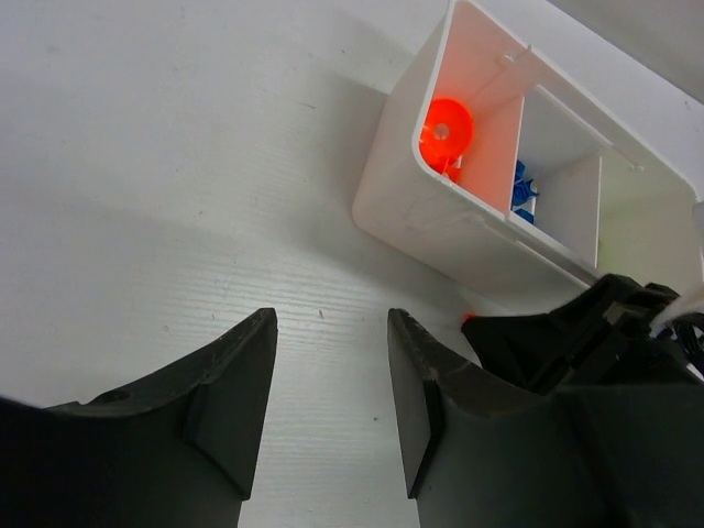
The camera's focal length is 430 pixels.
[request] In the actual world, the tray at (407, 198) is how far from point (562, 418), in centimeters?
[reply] Approx. 21cm
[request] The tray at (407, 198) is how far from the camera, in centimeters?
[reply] Approx. 24cm
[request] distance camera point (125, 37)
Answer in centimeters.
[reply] Approx. 25cm
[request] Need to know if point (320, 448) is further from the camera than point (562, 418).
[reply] Yep
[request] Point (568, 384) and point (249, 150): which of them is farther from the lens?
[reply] Point (249, 150)
